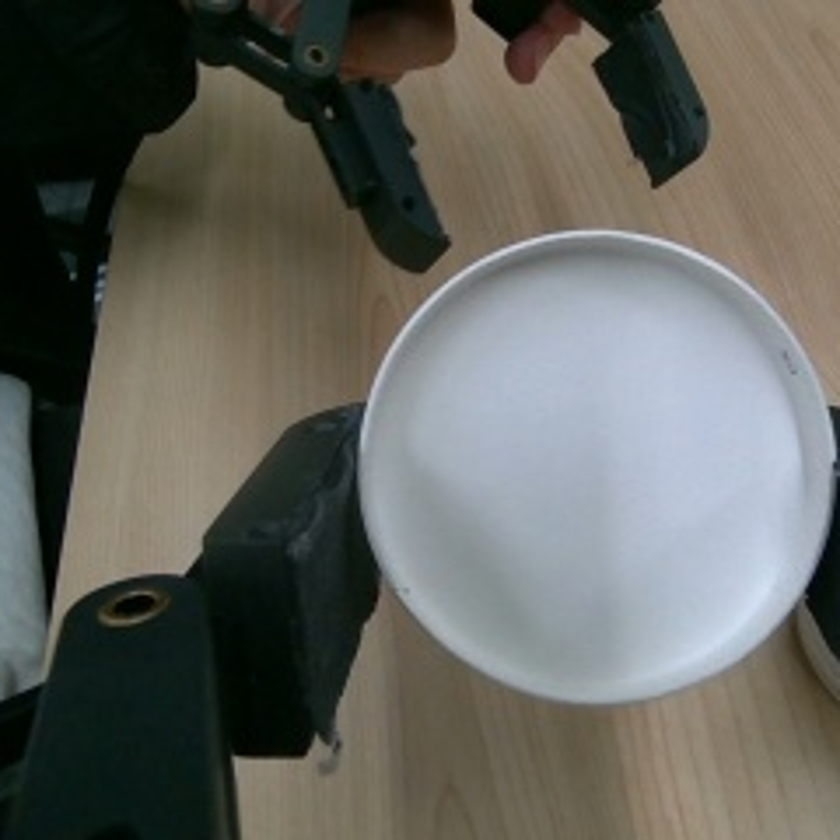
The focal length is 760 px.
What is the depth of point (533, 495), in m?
0.086
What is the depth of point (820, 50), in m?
0.352
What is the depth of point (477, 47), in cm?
39.7
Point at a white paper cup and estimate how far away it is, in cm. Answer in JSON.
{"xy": [600, 446], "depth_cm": 8.6}
